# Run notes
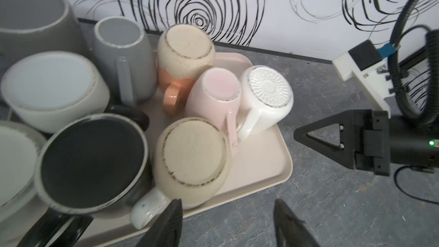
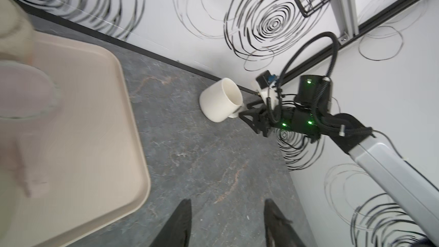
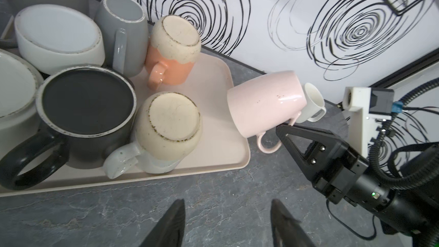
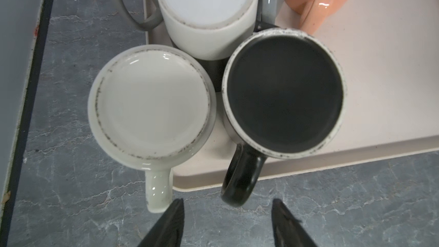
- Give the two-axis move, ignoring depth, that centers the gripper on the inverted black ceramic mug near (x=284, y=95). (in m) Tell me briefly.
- 0.037 meters right and 0.046 meters up should do it.
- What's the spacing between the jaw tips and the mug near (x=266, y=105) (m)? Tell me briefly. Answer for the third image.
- About 0.161 meters.
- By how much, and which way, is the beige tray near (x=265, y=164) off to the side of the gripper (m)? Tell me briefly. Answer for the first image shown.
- Maybe 0.069 meters right.
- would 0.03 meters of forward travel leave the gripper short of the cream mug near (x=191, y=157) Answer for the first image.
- Yes.
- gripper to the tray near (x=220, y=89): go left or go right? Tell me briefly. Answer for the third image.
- The answer is left.
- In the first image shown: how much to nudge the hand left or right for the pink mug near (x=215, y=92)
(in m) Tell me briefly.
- My estimate is 0.013 meters left.
